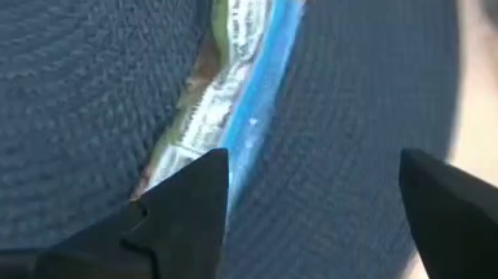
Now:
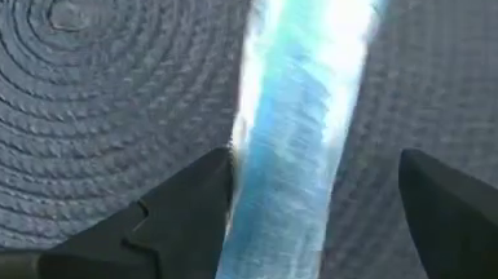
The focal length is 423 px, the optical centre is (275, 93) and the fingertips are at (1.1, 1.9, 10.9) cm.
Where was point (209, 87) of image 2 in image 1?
[109, 41]
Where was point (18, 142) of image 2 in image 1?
out of view
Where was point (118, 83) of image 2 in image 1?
[22, 21]
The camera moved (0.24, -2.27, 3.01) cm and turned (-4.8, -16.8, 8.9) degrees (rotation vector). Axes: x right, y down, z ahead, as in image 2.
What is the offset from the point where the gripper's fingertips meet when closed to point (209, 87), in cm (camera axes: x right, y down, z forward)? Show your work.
Match in image 1: (109, 41)
Lens distortion: small
Corrected for the turn = (109, 41) rotated by (4.8, 16.8, -8.9) degrees = (231, 25)
Parallax in y = 25 - 87 = -62 px
Pixels from centre = 25 - 93 = -68 px
Depth = (focal length * move down - pixels from centre * move ahead) / parallax = (423 * (-2.27) - (-68) * 3.01) / (-62) = (-960.21 - (-204.68)) / (-62) = -755.53 / (-62) = 12.2 cm
Right of the camera = (x - centre x) * depth / focal length = (209 - 275) * 12.2 / 423 = -1.9 cm
Down from the camera = (y - centre y) * depth / focal length = (87 - 93) * 12.2 / 423 = -0.2 cm
From the fingertips = (right, down, depth) - fingertips = (-1.9, -0.2, 12.2) - (1.1, 1.9, 10.9) = (-3.0, -2.1, 1.3) cm
Is that point where the fingertips would close? no
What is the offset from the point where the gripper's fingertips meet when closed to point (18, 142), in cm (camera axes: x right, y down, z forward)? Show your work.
Match in image 1: out of view, so can't triangulate
Depth by eye ~ 12.1 cm
Right of the camera = (x - centre x) * depth / focal length = (18 - 275) * 12.1 / 423 = -7.4 cm
Down from the camera = (y - centre y) * depth / focal length = (142 - 93) * 12.1 / 423 = 1.4 cm
From the fingertips = (right, down, depth) - fingertips = (-7.4, 1.4, 12.1) - (1.1, 1.9, 10.9) = (-8.5, -0.5, 1.2) cm
Is that point where the fingertips would close? no
